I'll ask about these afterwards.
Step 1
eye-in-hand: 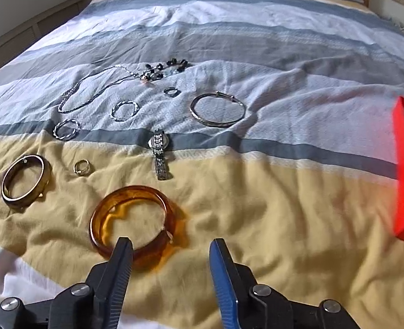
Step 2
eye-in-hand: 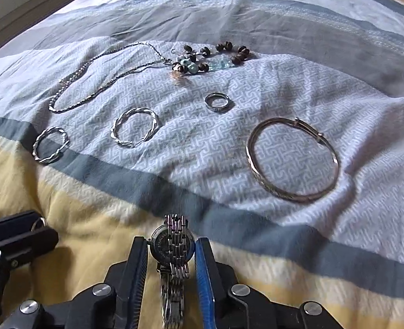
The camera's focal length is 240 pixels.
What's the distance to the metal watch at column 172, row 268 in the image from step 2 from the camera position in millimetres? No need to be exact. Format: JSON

{"estimate_mm": 110}

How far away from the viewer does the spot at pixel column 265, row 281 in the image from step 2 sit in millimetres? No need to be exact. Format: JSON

{"estimate_mm": 109}

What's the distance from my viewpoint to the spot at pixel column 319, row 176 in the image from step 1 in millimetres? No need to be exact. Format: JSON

{"estimate_mm": 217}

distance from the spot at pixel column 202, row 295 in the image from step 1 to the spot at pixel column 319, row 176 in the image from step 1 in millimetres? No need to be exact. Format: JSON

{"estimate_mm": 154}

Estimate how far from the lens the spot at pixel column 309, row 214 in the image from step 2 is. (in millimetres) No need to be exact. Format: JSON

{"estimate_mm": 130}

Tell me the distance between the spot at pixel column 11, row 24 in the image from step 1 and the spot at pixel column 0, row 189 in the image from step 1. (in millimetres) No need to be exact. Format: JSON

{"estimate_mm": 1566}

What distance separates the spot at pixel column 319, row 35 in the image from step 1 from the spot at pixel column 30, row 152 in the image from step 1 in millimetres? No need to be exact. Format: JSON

{"estimate_mm": 642}

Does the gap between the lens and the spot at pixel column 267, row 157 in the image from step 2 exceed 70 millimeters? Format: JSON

{"estimate": true}

